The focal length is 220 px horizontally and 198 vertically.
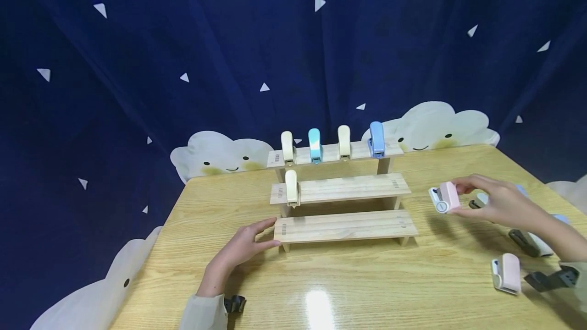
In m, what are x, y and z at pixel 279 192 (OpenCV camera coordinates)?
(-0.025, 0.070, 0.502)

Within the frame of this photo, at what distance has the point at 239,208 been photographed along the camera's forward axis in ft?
2.073

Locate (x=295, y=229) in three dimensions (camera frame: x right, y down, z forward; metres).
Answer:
(0.010, 0.159, 0.482)

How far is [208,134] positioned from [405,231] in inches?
21.76

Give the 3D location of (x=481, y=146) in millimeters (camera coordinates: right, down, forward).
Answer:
(586, -62, 674)

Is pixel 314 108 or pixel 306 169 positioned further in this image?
pixel 306 169

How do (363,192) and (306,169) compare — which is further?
(306,169)

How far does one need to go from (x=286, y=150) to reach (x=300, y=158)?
0.147 feet

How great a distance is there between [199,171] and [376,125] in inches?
22.89

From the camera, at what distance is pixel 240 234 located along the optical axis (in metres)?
0.438

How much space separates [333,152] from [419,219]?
26.6 centimetres

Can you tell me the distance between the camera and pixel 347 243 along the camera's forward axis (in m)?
0.491

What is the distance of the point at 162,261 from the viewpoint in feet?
1.739

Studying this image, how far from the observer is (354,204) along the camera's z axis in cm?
56.7

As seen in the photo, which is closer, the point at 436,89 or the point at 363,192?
the point at 363,192

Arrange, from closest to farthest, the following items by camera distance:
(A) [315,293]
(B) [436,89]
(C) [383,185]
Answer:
(A) [315,293] → (C) [383,185] → (B) [436,89]

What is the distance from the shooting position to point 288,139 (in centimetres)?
47.8

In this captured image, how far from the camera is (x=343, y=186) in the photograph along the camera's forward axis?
47.9 centimetres

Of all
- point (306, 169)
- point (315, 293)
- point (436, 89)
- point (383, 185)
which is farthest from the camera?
point (306, 169)

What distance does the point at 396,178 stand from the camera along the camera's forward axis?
0.479 meters

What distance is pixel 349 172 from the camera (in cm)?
68.0

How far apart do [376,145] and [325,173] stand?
10.52 inches

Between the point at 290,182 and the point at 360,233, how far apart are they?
183mm
